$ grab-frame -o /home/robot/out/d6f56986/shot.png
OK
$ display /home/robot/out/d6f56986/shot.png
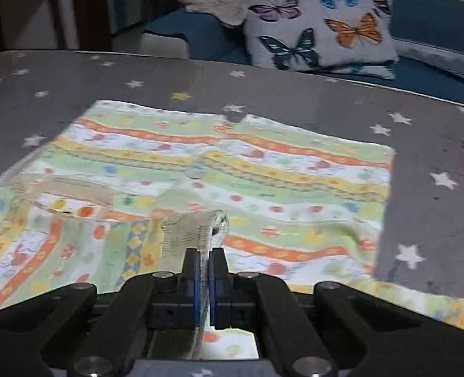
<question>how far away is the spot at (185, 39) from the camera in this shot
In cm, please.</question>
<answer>Around 119 cm</answer>
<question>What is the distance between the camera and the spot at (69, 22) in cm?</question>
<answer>Around 220 cm</answer>
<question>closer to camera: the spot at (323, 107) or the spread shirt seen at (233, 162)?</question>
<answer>The spread shirt seen at (233, 162)</answer>
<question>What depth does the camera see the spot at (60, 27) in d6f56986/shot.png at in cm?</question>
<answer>Around 222 cm</answer>
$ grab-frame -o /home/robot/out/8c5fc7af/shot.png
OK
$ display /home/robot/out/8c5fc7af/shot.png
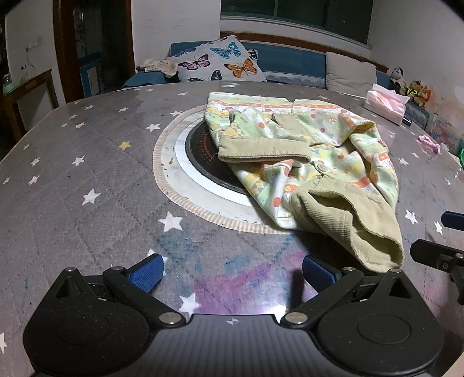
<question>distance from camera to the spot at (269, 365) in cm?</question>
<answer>Around 4 cm</answer>
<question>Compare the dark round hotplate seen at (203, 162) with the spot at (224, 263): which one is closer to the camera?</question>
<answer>The spot at (224, 263)</answer>
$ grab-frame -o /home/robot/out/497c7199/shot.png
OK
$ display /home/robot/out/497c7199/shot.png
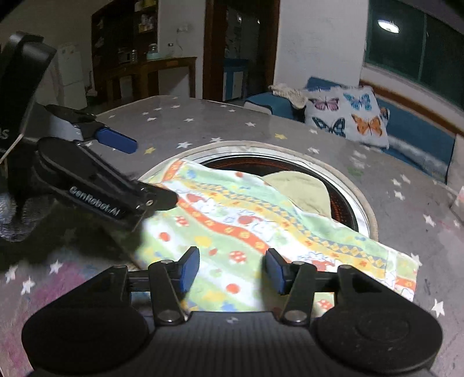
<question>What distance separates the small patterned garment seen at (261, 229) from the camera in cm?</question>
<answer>Around 18 cm</answer>
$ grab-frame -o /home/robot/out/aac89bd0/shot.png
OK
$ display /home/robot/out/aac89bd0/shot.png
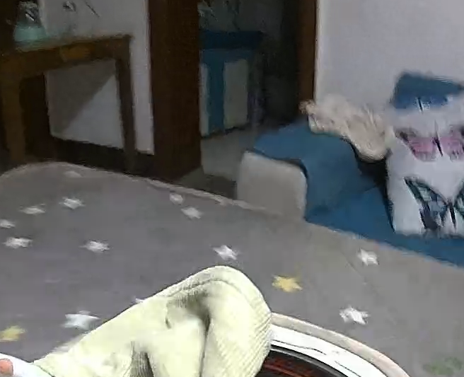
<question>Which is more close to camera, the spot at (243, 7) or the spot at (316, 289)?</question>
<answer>The spot at (316, 289)</answer>
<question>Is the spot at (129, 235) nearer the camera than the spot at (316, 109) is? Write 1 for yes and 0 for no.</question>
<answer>1</answer>
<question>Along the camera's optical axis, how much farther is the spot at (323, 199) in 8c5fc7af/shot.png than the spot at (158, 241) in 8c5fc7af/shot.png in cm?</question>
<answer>Around 3 cm</answer>
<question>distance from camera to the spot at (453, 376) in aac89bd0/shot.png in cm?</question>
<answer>Around 36 cm</answer>
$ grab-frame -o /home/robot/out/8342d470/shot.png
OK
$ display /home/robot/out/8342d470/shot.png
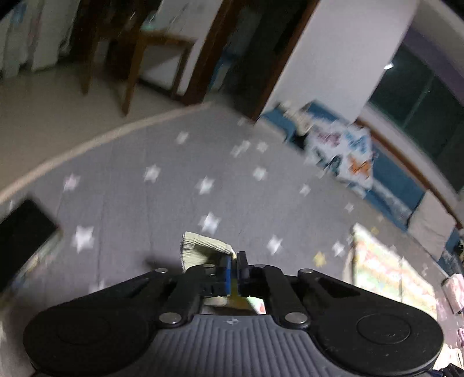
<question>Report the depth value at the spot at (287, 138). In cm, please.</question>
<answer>Around 118 cm</answer>
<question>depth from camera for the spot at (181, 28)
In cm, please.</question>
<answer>Around 167 cm</answer>
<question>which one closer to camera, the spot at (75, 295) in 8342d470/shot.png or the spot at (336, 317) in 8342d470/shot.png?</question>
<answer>The spot at (336, 317) in 8342d470/shot.png</answer>
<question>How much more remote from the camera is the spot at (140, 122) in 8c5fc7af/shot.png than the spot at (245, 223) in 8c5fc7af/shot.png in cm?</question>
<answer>Around 13 cm</answer>
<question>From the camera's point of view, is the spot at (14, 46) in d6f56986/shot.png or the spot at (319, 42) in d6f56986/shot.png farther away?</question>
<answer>The spot at (14, 46) in d6f56986/shot.png</answer>
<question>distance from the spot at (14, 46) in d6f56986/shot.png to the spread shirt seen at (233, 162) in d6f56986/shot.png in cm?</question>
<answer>Around 294 cm</answer>
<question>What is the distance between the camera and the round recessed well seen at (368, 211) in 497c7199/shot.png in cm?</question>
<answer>Around 24 cm</answer>
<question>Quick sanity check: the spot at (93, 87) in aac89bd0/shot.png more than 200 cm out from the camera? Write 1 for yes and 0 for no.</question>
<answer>1</answer>
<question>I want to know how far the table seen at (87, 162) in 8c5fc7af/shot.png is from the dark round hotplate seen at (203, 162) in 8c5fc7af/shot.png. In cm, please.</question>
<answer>Around 17 cm</answer>
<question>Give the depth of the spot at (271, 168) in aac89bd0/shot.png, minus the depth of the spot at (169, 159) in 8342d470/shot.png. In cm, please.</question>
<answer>100 cm</answer>
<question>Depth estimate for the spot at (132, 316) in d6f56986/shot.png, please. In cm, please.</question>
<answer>Around 8 cm</answer>
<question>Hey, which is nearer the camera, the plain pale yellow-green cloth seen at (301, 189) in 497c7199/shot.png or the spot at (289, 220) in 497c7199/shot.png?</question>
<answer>The spot at (289, 220) in 497c7199/shot.png</answer>
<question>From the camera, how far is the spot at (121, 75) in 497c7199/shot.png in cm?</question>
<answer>Around 175 cm</answer>
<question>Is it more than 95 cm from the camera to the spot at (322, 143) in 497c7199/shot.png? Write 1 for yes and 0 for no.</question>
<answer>0</answer>
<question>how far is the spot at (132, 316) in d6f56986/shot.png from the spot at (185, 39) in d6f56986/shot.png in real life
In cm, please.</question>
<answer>Around 124 cm</answer>
